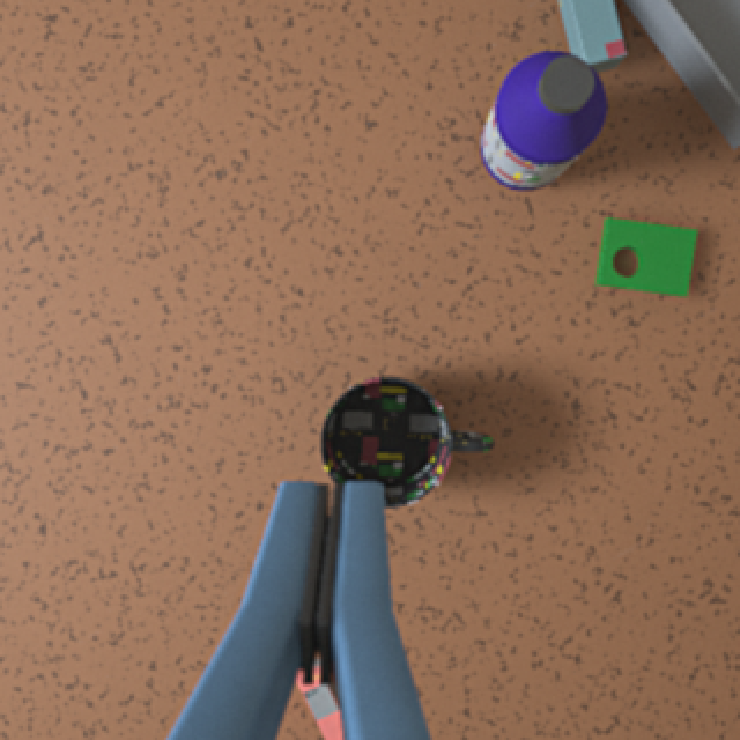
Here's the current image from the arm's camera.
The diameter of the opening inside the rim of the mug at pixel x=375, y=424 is 3.5 in.
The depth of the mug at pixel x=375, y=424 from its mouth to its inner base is 2.8 in.
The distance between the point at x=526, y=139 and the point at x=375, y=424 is 9.7 in.
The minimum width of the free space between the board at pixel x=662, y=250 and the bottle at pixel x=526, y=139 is 1.9 in.
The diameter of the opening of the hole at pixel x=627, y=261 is 0.9 in.
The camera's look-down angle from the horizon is 86 degrees.
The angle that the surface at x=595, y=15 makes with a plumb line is 90 degrees.
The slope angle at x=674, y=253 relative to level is 0 degrees.
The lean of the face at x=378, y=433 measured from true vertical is 90 degrees.
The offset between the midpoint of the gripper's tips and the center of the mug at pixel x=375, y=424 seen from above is 1.8 in.
